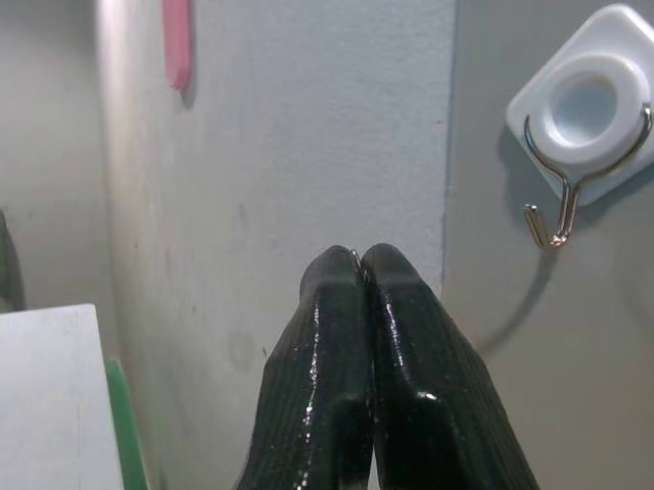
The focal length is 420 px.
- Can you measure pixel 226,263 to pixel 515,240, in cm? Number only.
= 32.1
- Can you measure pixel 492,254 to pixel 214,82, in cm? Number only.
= 31.5
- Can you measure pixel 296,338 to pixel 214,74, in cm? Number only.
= 36.2
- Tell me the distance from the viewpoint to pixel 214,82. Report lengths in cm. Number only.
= 37.6
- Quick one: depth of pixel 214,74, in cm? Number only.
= 37.3
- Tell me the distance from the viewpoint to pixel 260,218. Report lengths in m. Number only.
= 0.331
